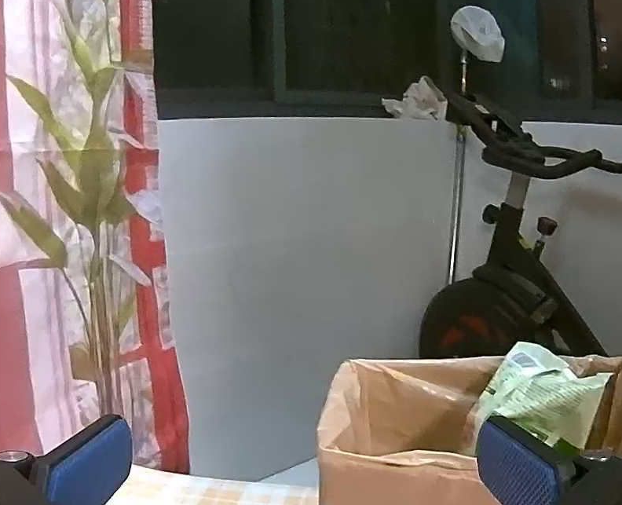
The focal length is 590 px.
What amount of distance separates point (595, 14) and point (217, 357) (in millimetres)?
1514

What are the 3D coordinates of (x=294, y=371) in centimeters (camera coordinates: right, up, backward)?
(-4.4, -32.3, -156.9)

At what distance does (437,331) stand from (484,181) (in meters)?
0.525

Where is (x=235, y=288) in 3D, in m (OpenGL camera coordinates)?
(-0.185, -0.087, -1.422)

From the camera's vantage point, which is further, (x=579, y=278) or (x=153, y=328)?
(x=579, y=278)

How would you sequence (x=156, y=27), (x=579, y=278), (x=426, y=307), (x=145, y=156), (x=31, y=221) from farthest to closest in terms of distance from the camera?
(x=426, y=307)
(x=579, y=278)
(x=156, y=27)
(x=145, y=156)
(x=31, y=221)

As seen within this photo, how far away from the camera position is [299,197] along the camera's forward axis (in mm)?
1530

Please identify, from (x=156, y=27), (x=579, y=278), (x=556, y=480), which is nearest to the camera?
(x=556, y=480)

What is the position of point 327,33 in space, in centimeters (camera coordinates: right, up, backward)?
(5.0, 66.7, -170.2)

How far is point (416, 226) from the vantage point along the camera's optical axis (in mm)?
1816

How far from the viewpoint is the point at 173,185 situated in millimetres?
1288

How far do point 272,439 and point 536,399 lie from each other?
121.4 cm

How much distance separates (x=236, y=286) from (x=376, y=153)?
58.9 centimetres

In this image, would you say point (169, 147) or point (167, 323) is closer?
point (167, 323)

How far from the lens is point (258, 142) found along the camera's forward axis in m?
1.434

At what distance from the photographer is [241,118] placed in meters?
1.398

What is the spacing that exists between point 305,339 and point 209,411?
1.086ft

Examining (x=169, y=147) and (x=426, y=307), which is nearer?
(x=169, y=147)

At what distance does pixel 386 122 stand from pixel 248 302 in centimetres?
69.1

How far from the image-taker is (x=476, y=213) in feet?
6.175

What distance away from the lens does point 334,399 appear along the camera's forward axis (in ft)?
1.527

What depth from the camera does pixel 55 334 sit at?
694 mm

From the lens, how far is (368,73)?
1.805m
